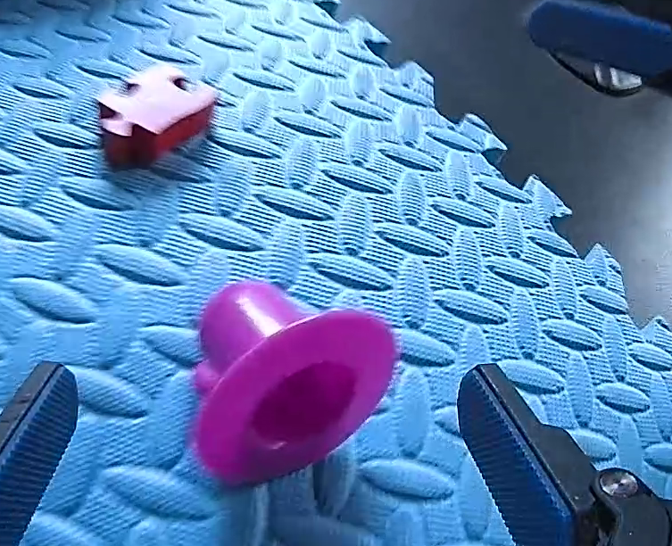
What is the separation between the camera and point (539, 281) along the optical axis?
0.714ft

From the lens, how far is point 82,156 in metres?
0.190

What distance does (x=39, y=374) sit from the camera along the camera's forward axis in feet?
0.332

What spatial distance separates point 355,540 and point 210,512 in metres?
0.041

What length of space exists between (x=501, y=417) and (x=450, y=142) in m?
0.177

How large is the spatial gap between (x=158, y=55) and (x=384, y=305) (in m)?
0.158

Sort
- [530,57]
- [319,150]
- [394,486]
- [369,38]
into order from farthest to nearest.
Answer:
[530,57]
[369,38]
[319,150]
[394,486]

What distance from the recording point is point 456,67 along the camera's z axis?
30.1 cm

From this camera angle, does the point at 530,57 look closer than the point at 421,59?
No

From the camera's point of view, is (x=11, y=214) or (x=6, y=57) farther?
(x=6, y=57)

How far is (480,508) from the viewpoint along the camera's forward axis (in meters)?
0.158

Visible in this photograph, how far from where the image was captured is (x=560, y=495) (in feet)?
0.260

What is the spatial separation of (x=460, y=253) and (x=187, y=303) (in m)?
0.107

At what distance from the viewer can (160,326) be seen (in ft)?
0.535

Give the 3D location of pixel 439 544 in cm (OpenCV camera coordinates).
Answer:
(3.3, 8.2, 14.9)

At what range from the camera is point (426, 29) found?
0.322m

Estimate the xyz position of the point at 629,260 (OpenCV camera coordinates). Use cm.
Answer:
(14.6, -0.3, 24.3)

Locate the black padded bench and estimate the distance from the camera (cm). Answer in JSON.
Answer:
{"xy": [583, 172], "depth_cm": 27.4}
